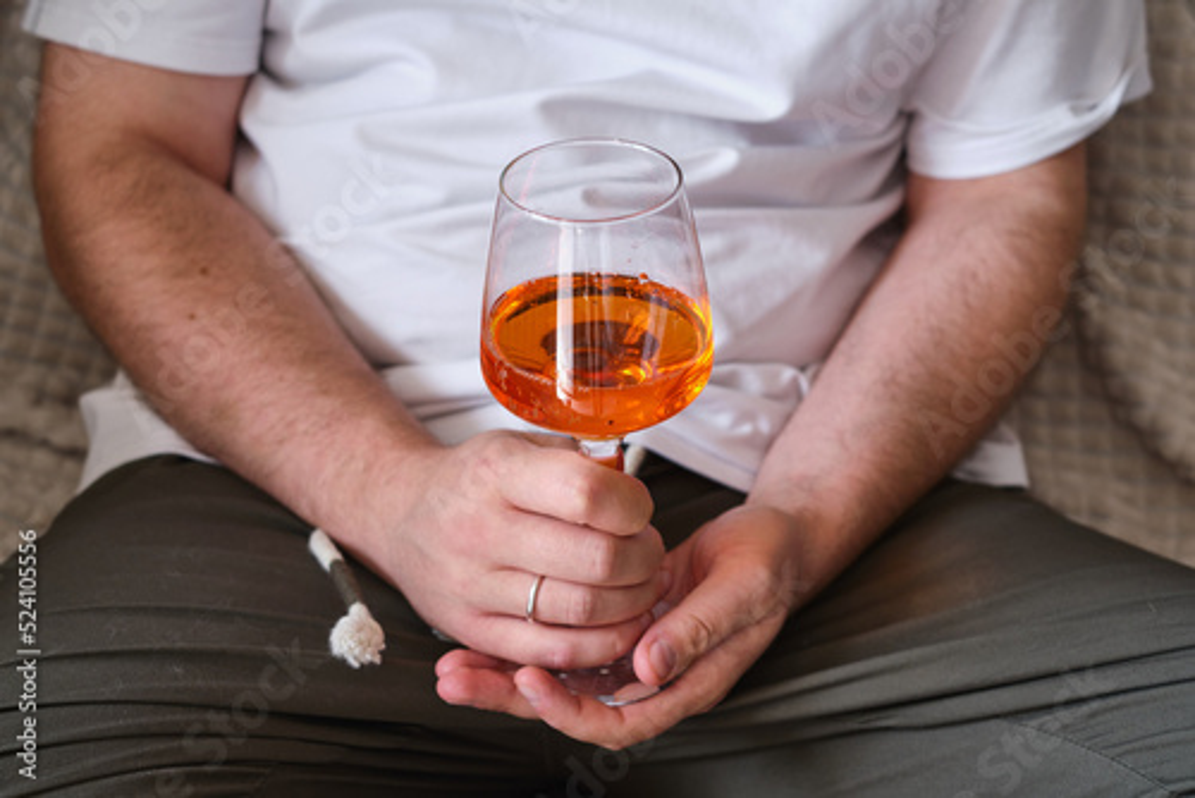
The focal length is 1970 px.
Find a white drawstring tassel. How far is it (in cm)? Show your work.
Location: (357, 620)
Edge pixels: (321, 531), (366, 663)
Size in pixels = sqrt((366 - 321)^2 + (663 - 531)^2) = 139 px
Real size ≈ 5.6 cm
Distance = focal length * real size / size in pixels = 1970 * 5.6 / 139 = 79.4 cm
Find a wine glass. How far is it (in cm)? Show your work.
Location: (596, 311)
Edge pixels: (591, 139), (610, 703)
Size in pixels = sqrt((610 - 591)^2 + (703 - 139)^2) = 564 px
Real size ≈ 20.4 cm
Distance = focal length * real size / size in pixels = 1970 * 20.4 / 564 = 71.3 cm
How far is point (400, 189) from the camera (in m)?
0.90
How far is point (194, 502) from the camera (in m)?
0.86
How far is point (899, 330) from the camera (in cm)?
90.8
